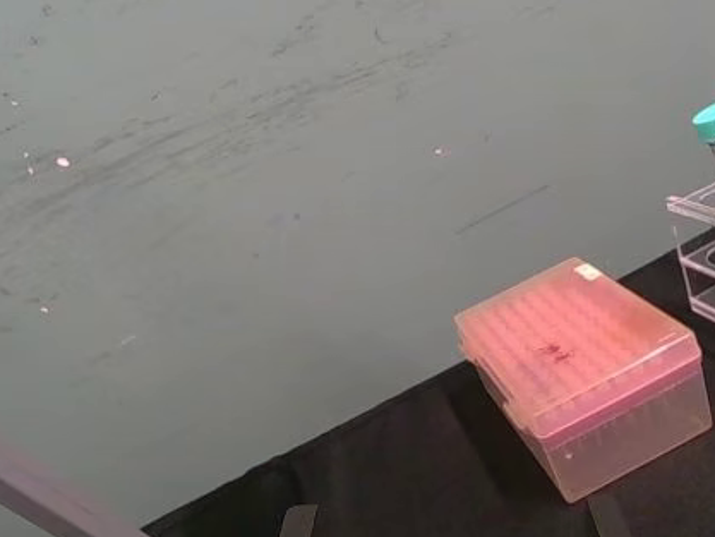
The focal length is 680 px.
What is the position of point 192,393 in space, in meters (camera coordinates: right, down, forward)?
(-0.166, 0.127, 0.709)

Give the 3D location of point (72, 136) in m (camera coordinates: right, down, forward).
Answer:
(-0.246, -0.115, 0.611)

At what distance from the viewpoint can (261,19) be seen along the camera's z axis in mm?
610

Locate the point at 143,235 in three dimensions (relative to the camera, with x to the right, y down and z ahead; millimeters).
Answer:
(-197, -31, 649)

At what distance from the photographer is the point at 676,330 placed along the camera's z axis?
28.5cm

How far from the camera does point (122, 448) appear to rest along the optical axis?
712 millimetres

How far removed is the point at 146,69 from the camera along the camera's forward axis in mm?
605

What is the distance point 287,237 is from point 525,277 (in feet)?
0.879

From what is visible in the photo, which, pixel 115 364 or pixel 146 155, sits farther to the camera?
pixel 115 364

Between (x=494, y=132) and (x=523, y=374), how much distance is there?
429mm

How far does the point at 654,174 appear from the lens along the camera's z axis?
2.425ft

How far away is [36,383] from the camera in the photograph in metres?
0.673

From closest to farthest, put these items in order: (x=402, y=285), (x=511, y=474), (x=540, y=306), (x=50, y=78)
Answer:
(x=511, y=474), (x=540, y=306), (x=50, y=78), (x=402, y=285)

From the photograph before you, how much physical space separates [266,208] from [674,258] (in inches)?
15.00

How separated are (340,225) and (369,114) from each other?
0.373 ft

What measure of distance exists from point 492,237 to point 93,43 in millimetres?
422

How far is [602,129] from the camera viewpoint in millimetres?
709

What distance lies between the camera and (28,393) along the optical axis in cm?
67.5

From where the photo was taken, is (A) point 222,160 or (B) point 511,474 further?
(A) point 222,160

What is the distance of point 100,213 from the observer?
636 mm

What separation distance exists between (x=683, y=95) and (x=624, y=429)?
56.1cm

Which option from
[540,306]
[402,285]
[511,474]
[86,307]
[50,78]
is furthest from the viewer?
[402,285]

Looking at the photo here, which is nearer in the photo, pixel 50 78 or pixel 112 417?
pixel 50 78
